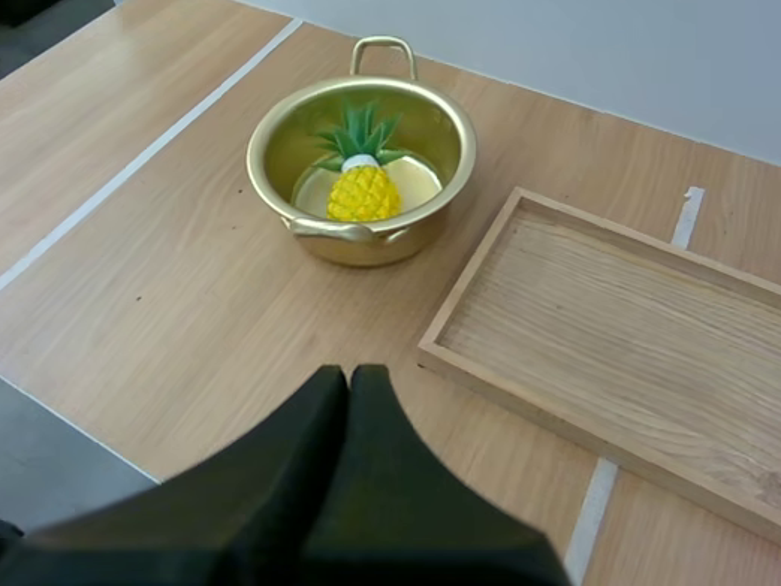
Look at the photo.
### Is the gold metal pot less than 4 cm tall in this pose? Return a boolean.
false

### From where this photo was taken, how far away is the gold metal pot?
45.7 cm

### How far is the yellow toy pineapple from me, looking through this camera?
41.2 cm

